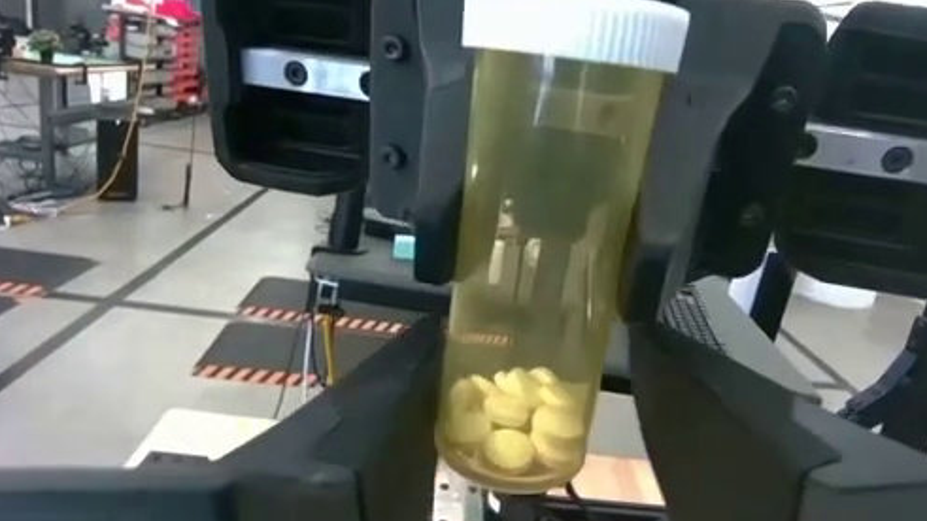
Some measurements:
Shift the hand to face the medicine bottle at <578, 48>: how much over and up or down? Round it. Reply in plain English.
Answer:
Roughly 0.00 meters right and 0.05 meters up.
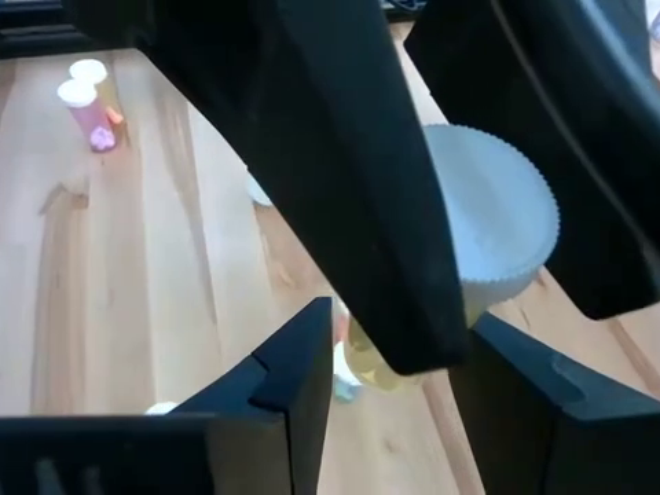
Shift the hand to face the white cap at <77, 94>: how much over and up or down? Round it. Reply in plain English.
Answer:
Roughly 0.23 meters left and 0.04 meters up.
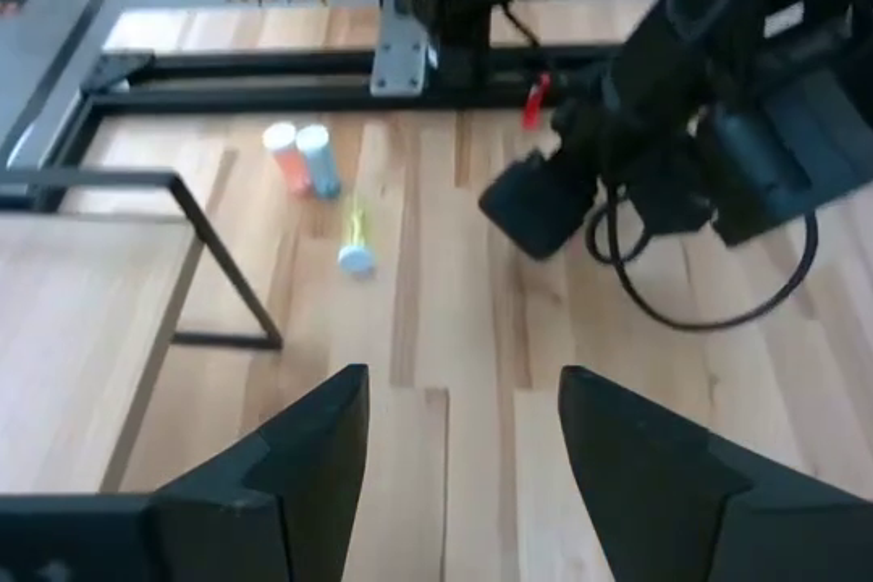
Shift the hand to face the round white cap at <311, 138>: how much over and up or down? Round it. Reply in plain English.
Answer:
Roughly 0.10 meters left and 0.03 meters up.
